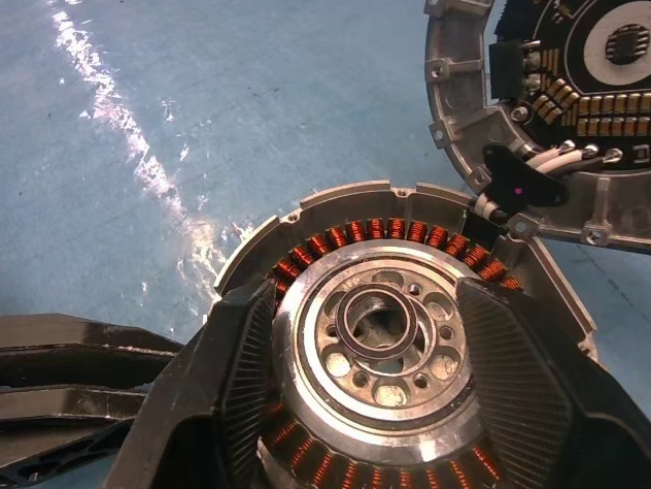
Camera distance of the spot at pixel (235,177), in inches? Leave out the unit.
7.1
Looking at this photo, would you say the spot at pixel (554,44) is nearer to the camera than the motor housing seen at (335,216)? (yes/no)
Yes.
What's the spatial distance between the spot at pixel (286,445) and the motor housing seen at (335,216), in inches? Leave out the unit.
2.6
Roughly how far is the spot at pixel (280,268) from the spot at pixel (141,229) in the actual scene, in inches? Leave out the unit.
3.2
What is the direct line distance between the spot at pixel (554,44) and the spot at pixel (235,177), in inches? Leave out the unit.
5.1
How distant is the spot at pixel (22,281) from the spot at pixel (463,476), in inches? Leave out the unit.
6.6
